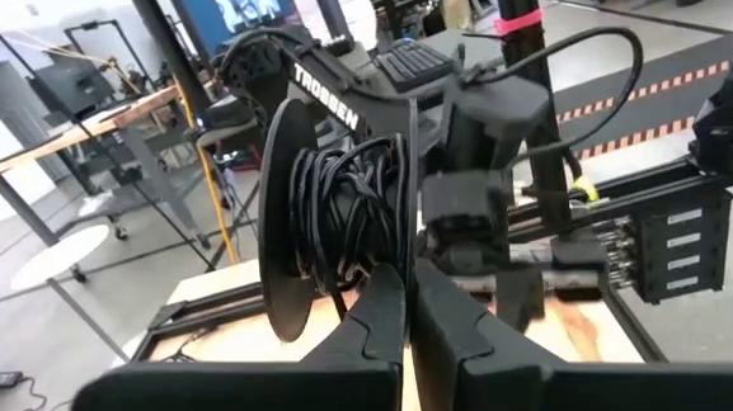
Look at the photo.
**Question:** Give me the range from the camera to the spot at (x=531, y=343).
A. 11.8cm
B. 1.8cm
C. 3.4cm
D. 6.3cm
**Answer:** D. 6.3cm

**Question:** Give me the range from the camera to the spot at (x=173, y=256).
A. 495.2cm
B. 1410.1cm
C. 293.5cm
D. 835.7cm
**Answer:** C. 293.5cm

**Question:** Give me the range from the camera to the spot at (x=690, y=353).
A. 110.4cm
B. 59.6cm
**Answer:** A. 110.4cm

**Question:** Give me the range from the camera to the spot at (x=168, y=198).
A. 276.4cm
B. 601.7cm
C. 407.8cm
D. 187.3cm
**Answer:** A. 276.4cm

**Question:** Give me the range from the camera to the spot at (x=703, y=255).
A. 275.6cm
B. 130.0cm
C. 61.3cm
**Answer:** C. 61.3cm

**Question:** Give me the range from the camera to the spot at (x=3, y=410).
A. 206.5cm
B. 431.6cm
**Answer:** A. 206.5cm

